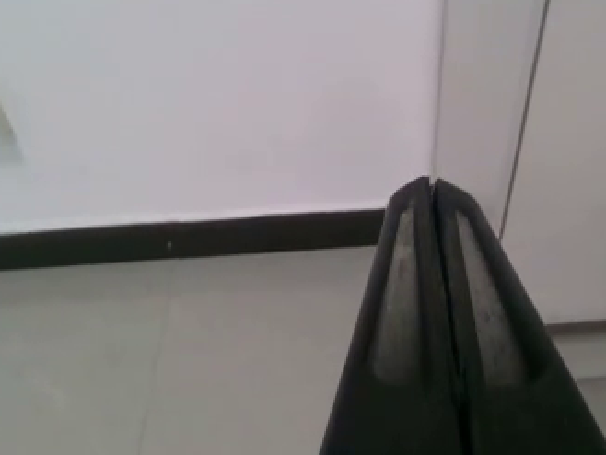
the spot at pixel column 341, row 170 depth value (centimetres):
76.1
the spot at pixel column 290, row 330 observed depth (centimetres):
76.2
nearer item, the spot at pixel column 494, row 201 vs the spot at pixel column 185, row 439:
spot at pixel column 494, row 201
the spot at pixel column 45, row 343 depth (from camera) (centimetres):
77.8
Euclidean the spot at pixel column 494, row 201–the spot at pixel column 65, row 225 (centimetres):
56.3
